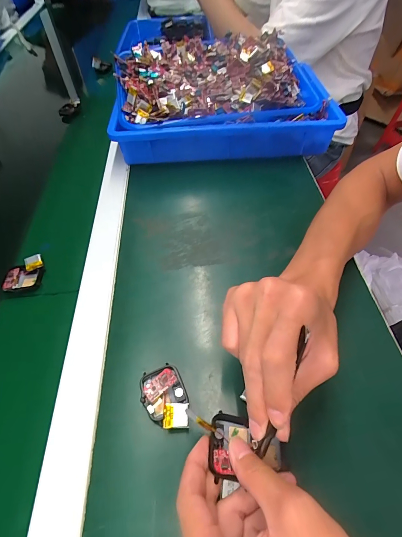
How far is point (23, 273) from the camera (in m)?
0.355
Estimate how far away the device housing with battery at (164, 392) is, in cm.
26.5
